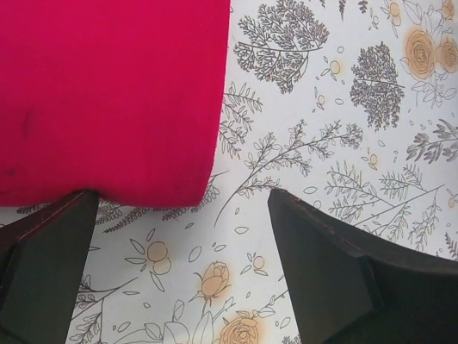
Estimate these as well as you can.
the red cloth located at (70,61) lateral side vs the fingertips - Left.
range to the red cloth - 5 in.
